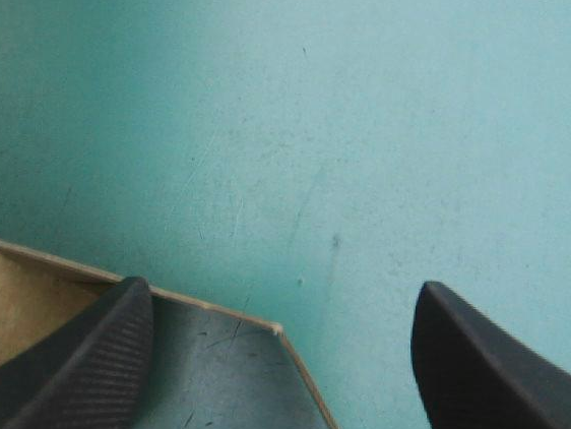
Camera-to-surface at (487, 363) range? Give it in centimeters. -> 8.7
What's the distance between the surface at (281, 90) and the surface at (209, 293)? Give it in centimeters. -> 15.6
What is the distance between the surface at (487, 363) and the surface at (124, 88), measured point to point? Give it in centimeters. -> 33.9
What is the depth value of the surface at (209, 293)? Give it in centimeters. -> 35.0
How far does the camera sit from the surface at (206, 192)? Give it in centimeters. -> 35.9
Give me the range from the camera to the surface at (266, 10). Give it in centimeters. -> 37.8
